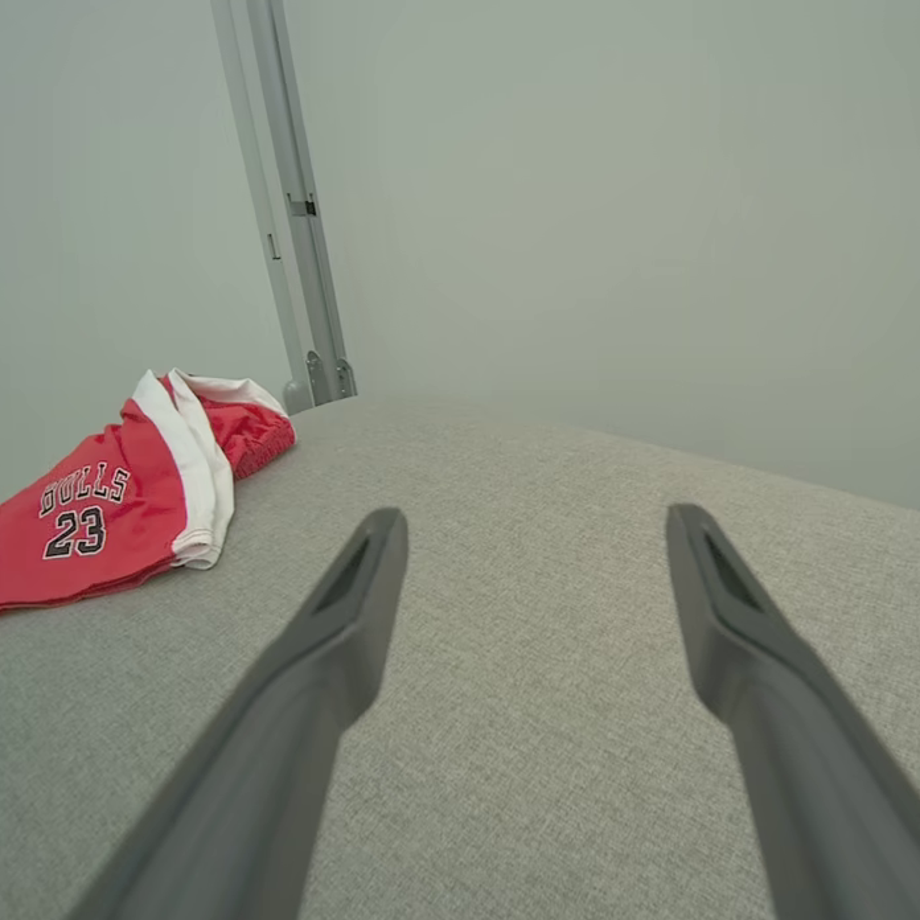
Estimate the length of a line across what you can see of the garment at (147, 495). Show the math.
Physical span ≈ 22.9 cm
Opposite edges: (17, 607), (267, 393)
Span in pixels = √((267 - 17)² + (607 - 393)²) = 329 px
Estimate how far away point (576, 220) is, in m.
0.767
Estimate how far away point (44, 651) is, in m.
0.337
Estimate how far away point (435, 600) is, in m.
0.340
